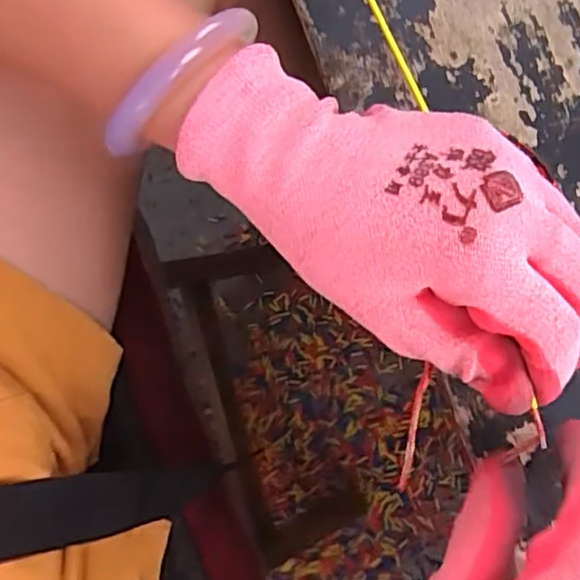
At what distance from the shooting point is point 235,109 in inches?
8.20

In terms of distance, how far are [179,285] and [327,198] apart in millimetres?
597

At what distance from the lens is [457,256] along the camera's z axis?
183mm

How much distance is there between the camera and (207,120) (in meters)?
0.21

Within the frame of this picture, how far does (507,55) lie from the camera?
0.908ft

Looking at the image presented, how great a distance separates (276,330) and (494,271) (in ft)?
2.27

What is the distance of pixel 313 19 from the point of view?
291mm

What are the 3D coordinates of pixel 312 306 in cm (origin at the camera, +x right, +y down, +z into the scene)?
(3.5, 1.7, 85.9)

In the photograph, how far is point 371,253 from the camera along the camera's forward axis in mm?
194

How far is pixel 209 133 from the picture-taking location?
209 mm

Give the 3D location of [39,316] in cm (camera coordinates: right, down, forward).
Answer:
(-13.2, 1.0, 39.4)

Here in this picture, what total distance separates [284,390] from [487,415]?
1.964ft

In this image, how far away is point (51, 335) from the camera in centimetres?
40.3

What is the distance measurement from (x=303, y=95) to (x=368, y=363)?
64.0 cm

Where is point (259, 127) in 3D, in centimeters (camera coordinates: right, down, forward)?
(-0.9, -5.4, 20.9)

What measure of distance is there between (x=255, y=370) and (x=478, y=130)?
680mm

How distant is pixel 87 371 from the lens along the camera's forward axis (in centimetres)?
43.1
